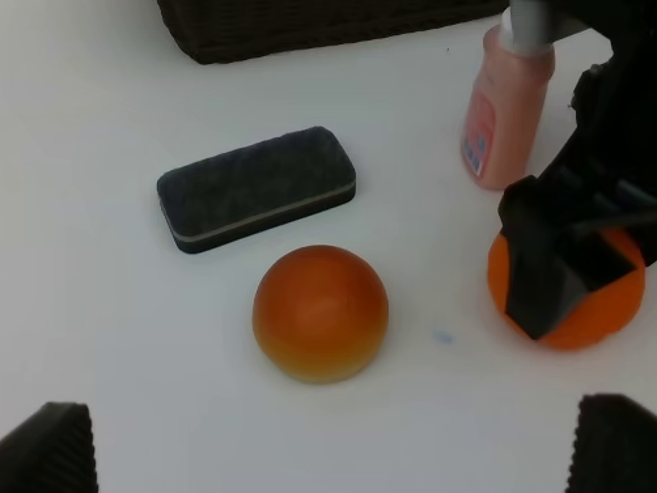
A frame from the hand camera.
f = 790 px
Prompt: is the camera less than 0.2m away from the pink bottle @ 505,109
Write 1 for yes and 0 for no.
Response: 0

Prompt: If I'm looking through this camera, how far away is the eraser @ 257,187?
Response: 0.455m

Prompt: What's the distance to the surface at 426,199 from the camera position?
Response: 0.478m

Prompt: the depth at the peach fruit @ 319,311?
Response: 0.377m

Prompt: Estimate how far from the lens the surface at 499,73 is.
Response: 0.409m

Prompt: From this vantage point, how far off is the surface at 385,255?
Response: 0.453m

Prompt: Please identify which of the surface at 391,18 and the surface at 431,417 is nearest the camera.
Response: the surface at 431,417

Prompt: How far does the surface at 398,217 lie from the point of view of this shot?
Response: 0.469m

